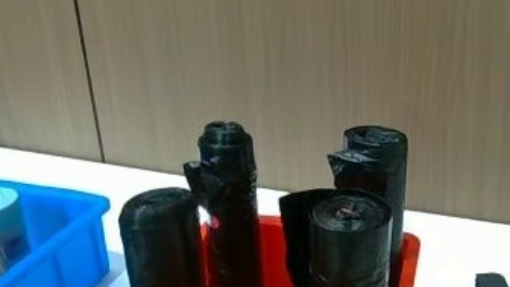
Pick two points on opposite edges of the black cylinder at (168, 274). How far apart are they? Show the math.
Actual size ≈ 4.0 cm
Edges: (129, 281), (200, 270)
Apparent size = sqrt((200 - 129)^2 + (281 - 270)^2) = 72 px
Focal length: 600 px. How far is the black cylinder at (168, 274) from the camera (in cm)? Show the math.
Distance = focal length * actual size / apparent size = 600 * 4.0 / 72 = 33.3 cm
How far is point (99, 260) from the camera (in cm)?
53.3
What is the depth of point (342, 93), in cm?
63.1
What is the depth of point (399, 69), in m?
0.602
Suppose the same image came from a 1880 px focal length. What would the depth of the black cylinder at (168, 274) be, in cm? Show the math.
Distance = focal length * actual size / apparent size = 1880 * 4.0 / 72 = 104.4 cm
